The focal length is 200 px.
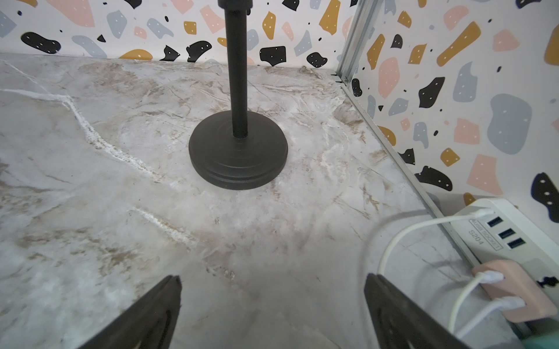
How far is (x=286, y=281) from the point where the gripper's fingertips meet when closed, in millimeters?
66

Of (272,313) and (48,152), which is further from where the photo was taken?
(48,152)

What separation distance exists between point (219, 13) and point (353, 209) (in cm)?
37.0

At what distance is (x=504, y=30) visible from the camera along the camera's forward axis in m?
0.20

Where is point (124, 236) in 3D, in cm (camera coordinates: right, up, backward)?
(-12.2, -4.8, -15.8)

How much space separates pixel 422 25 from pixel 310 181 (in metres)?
0.28

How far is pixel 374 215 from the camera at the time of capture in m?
0.20

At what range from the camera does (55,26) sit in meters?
0.31

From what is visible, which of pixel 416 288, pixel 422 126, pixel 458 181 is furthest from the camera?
pixel 422 126

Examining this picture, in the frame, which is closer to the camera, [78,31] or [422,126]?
[422,126]

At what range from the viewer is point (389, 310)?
8.0 cm

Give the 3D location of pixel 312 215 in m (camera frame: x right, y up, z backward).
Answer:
(0.036, -0.039, -0.192)

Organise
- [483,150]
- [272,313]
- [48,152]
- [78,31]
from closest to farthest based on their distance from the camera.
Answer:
1. [272,313]
2. [48,152]
3. [483,150]
4. [78,31]

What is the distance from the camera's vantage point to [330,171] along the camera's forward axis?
0.23m

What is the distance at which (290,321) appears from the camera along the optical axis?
13.8 centimetres

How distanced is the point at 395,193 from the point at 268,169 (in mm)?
148

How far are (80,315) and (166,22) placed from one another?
0.39 meters

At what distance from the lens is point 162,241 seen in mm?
160

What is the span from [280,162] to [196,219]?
9.8cm

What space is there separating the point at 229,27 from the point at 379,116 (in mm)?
323

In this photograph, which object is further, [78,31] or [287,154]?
[78,31]

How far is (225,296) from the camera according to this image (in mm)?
143

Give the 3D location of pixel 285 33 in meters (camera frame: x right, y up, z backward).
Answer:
(0.020, 0.255, -0.382)

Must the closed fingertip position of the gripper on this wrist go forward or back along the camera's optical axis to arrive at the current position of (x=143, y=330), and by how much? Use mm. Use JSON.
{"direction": "back", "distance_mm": 25}

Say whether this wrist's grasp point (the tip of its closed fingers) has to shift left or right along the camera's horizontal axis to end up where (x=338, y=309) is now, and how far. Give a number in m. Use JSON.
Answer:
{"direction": "right", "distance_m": 0.047}

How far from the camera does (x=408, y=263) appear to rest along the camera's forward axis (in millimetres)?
175

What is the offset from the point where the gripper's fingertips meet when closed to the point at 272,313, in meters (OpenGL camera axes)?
(-0.003, -0.043, -0.045)
